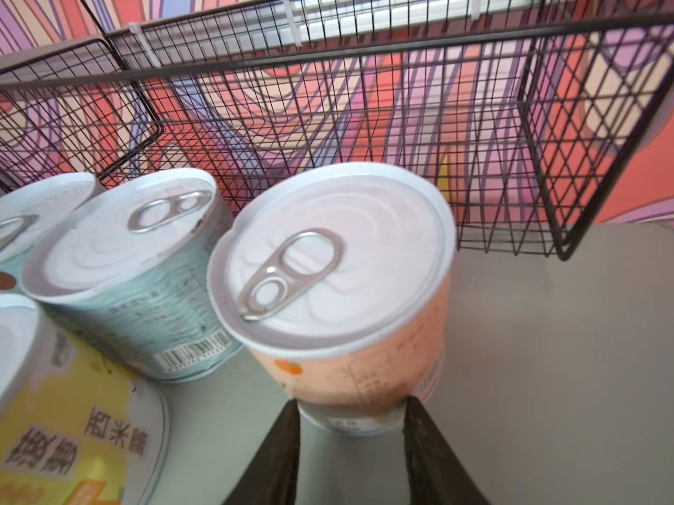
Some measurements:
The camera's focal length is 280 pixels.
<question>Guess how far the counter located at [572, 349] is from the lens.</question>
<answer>10.6 centimetres</answer>
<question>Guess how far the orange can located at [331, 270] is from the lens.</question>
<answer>8.0 centimetres</answer>
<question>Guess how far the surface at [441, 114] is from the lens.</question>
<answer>27.8 centimetres</answer>
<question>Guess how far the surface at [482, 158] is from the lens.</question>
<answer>29.1 centimetres</answer>
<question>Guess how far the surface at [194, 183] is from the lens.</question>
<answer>13.3 centimetres</answer>
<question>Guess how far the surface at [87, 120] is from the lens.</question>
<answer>41.2 centimetres</answer>
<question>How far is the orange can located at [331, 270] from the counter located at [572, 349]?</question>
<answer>10.2 centimetres</answer>
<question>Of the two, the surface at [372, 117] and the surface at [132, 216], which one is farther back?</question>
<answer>the surface at [372, 117]</answer>
